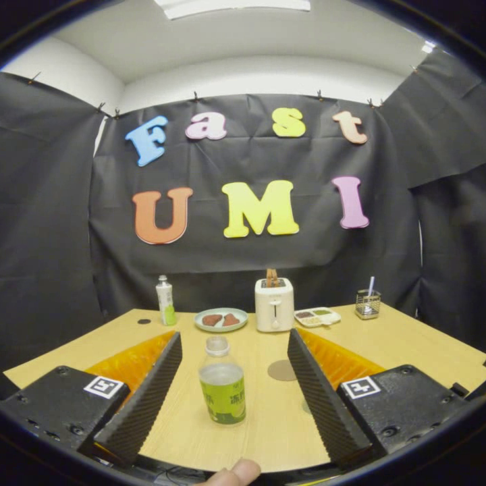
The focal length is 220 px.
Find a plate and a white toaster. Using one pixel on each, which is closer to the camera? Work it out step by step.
Plate: at (221, 319), depth ≈ 76.9 cm
White toaster: at (274, 305), depth ≈ 64.9 cm
Comparison: 64.9 < 76.9
Closer to the camera: white toaster
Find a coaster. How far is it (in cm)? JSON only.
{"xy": [282, 370], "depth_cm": 40.8}
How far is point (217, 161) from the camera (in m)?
1.016
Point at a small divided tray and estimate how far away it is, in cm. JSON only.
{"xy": [317, 316], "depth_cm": 71.1}
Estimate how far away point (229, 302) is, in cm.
95.6
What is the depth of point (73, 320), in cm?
73.9
